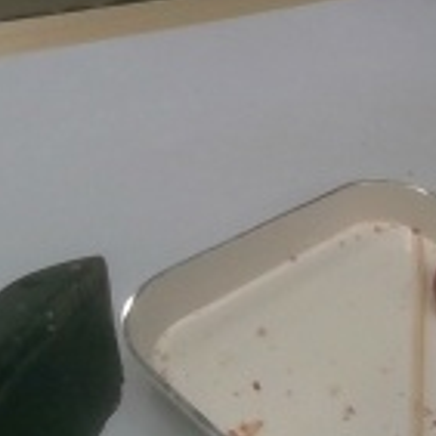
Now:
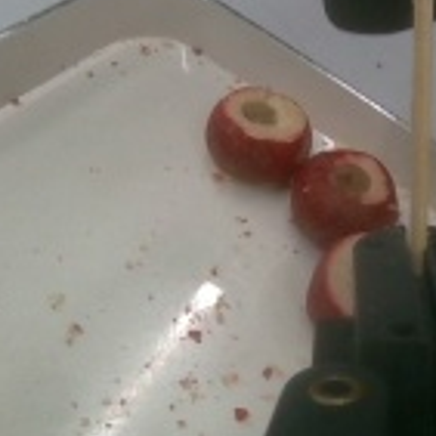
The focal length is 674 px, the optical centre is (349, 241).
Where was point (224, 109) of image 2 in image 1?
out of view
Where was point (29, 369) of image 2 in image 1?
[319, 434]
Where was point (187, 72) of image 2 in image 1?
[409, 245]
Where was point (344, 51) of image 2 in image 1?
out of view
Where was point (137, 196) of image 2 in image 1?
[384, 324]
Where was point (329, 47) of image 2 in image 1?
out of view
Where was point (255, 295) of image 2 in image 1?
out of view
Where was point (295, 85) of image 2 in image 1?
out of view
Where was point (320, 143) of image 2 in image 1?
out of view
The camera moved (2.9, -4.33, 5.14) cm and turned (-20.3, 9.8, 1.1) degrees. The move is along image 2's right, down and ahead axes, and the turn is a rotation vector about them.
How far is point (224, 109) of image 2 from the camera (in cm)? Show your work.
Match in image 1: out of view, so can't triangulate
Estimated depth: about 18.7 cm
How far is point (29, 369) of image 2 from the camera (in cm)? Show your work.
Match in image 1: (319, 434)
Lens distortion: small
With the camera's turn undone = (319, 434) rotated by (20.3, -9.8, -1.1) degrees = (205, 193)
Parallax in x = 205 - 29 = 176 px
Pixels from centre = 205 - 349 = -144 px
Depth = (focal length * move right - pixels from centre * move ahead) / parallax = (674 * 2.9 - (-144) * 5.14) / 176 = (1954.6 - (-740.16)) / 176 = 2694.76 / 176 = 15.3 cm
